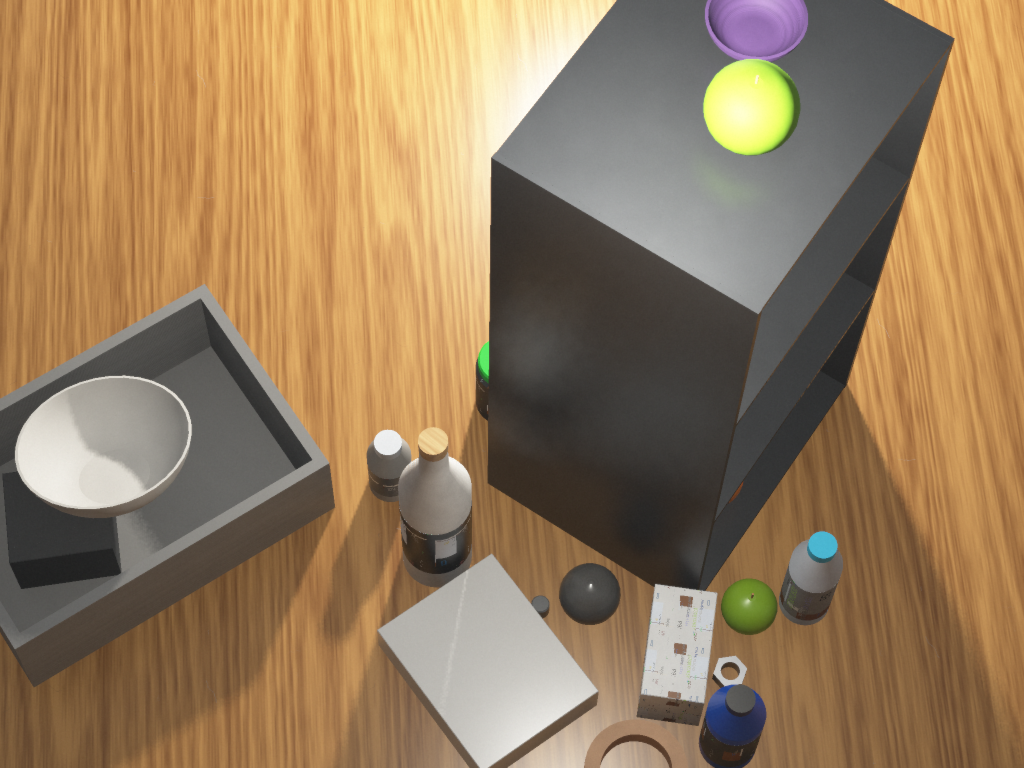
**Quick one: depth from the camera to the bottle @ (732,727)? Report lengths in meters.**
The bottle @ (732,727) lies at roughly 2.48 m from the camera.

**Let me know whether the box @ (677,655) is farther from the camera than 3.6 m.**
no

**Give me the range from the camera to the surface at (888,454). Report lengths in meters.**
The distance between the lens and the surface at (888,454) is 2.75 m.

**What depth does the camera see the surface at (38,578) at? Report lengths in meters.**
The distance between the camera and the surface at (38,578) comes out to 2.64 m.

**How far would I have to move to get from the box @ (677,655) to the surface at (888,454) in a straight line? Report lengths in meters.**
distance from the box @ (677,655) to the surface at (888,454) is roughly 0.38 m

